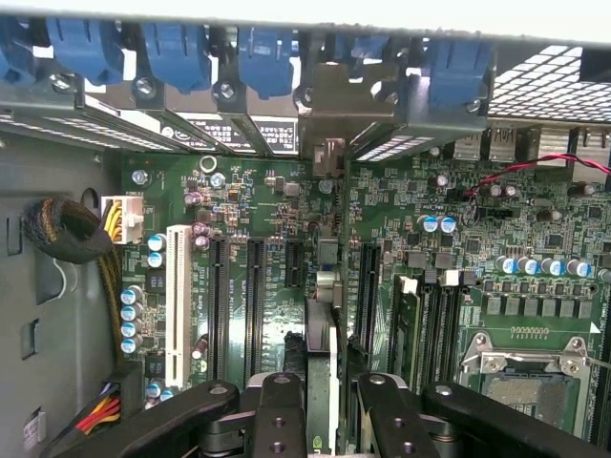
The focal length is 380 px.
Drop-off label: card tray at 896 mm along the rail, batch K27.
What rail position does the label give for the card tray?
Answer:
896 mm
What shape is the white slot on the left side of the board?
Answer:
A long, narrow rectangle
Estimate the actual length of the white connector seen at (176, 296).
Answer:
8.7 centimeters.
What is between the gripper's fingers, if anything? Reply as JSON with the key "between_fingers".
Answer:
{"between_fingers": "a thin, upright card-like part"}
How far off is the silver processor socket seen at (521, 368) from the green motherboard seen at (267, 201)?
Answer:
17.3 centimeters.
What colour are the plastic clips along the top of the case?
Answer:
Blue
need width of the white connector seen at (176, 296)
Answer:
1.3 centimeters.
